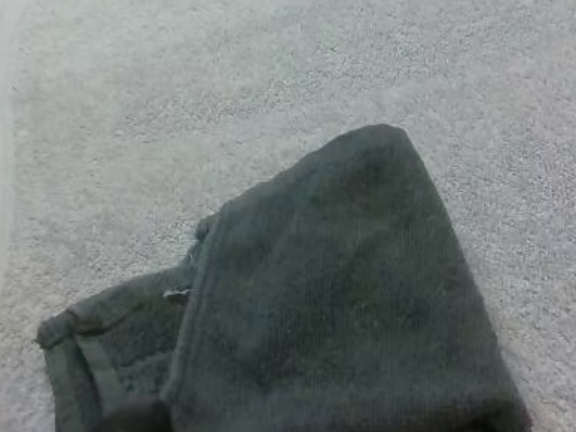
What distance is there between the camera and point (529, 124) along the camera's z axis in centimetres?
34.6

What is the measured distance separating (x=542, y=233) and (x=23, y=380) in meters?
0.189

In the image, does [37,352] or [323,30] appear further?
[323,30]

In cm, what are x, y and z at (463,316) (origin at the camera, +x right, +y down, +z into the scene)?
(5.2, 3.0, 26.8)

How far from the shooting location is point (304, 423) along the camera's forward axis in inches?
9.93

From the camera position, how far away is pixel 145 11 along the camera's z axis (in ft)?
1.471

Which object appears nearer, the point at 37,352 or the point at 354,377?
the point at 354,377

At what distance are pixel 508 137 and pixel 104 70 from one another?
190 millimetres

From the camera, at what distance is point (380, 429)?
0.817ft

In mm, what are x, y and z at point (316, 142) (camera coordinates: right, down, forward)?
(11, -30, 367)

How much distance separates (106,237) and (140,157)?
0.138 feet

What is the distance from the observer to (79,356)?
29.9 cm

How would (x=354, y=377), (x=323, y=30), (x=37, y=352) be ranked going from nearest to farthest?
1. (x=354, y=377)
2. (x=37, y=352)
3. (x=323, y=30)

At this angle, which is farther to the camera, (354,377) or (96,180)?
(96,180)

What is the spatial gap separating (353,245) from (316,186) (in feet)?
0.085

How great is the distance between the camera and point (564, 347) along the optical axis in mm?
283

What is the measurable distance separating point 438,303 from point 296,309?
43 mm

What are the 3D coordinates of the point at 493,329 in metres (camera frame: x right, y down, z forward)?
(0.067, 0.037, 0.294)

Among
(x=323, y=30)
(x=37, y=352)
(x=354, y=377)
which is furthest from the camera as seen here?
(x=323, y=30)

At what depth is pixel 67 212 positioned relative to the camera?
374mm

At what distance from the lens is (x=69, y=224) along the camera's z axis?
37.0cm

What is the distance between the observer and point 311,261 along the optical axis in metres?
0.286
